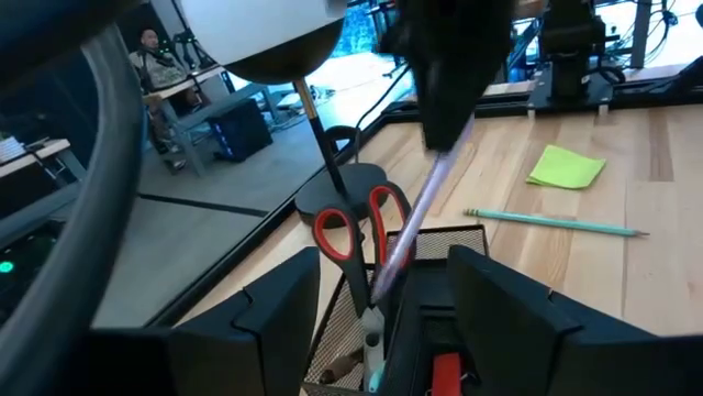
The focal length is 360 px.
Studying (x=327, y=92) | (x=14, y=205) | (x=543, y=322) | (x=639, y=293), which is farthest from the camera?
(x=327, y=92)

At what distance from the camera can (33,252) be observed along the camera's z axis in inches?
85.99

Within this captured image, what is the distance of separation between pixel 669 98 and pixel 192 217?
271.4 centimetres

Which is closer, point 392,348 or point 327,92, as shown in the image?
point 392,348

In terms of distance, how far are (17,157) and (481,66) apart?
115.51 inches

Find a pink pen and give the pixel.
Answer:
(423,204)

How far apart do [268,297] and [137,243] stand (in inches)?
114.49

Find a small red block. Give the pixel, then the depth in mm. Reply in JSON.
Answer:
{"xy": [446, 369], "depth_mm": 277}

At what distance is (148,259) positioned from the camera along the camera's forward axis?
2298 millimetres

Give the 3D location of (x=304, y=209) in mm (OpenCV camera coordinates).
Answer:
(-75, 13, 544)

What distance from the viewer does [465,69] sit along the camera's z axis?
20.3 cm

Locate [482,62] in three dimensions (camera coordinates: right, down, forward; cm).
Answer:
(7.3, -7.8, 20.0)

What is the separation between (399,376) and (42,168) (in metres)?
3.067

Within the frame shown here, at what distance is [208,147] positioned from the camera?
376.1 centimetres

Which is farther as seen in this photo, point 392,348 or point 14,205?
point 14,205

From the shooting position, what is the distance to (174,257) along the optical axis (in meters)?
2.222

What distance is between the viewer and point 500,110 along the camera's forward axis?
0.679m

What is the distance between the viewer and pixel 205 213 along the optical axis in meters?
2.621

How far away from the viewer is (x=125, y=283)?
2.124 m
